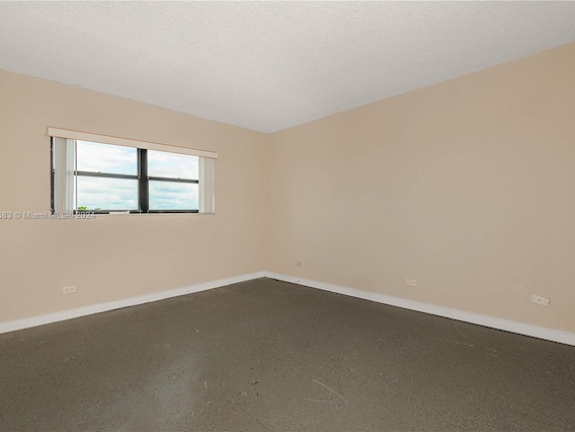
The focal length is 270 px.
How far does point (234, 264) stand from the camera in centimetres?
480

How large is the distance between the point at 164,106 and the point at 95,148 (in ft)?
3.52

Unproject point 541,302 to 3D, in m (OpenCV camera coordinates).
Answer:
(2.44, 0.83, 2.62)

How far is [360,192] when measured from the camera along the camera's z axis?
395 cm

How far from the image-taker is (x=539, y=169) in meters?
2.62

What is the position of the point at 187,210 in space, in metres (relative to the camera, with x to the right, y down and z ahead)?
(-1.56, -0.09, 4.31)

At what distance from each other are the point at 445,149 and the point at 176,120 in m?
3.67

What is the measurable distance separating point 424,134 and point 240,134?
118 inches

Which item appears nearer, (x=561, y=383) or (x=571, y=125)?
(x=561, y=383)

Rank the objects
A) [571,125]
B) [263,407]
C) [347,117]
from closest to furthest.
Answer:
[263,407], [571,125], [347,117]

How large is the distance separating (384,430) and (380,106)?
3.55m

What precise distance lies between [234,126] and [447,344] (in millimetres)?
4319

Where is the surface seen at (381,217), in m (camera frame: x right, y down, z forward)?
(1.28, 0.02, 3.73)

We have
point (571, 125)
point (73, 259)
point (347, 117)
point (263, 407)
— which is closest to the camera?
point (263, 407)

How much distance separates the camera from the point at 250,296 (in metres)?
4.03

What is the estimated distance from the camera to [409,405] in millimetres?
1727

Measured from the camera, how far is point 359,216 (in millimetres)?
3957

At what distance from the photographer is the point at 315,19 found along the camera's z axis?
2.14m

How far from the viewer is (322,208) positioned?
14.6 ft

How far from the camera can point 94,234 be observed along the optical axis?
3.39m

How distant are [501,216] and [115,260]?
4.52 meters

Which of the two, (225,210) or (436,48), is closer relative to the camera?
(436,48)

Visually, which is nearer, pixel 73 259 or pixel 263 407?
pixel 263 407
